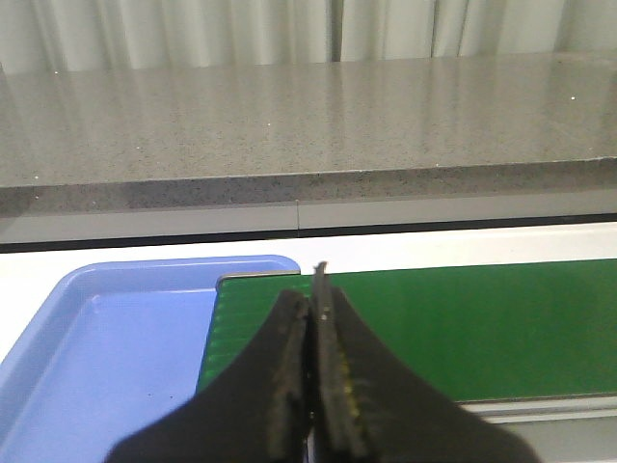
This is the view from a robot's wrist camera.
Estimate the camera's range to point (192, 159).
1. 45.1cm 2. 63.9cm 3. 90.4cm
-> 2
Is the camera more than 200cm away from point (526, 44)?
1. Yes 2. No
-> 2
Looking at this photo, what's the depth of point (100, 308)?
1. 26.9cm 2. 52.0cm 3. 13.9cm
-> 2
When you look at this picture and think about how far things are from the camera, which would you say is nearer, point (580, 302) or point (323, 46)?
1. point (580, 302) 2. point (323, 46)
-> 1
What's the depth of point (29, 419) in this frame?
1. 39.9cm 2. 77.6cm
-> 1
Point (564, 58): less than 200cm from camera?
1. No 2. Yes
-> 2
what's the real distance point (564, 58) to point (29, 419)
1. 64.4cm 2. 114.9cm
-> 2
